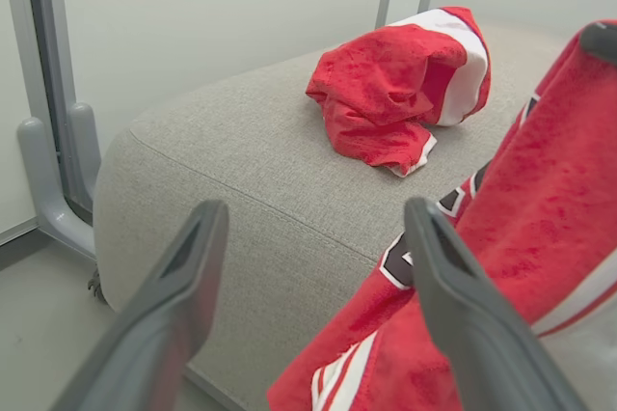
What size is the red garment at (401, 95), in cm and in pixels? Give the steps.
Physical span ≈ 15.3 cm
Opposite edges: (328, 132), (487, 53)
Span in the image = √((487 - 328)² + (132 - 53)²) = 178 px
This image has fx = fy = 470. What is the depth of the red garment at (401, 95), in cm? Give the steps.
Distance = focal length · physical span / span in the image = 470 · 15.3 / 178 = 40.4 cm
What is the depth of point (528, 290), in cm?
15.7
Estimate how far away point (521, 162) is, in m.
0.171
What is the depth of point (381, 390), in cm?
17.3
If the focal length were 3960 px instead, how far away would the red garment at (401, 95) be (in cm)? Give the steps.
Distance = focal length · physical span / span in the image = 3960 · 15.3 / 178 = 340.4 cm
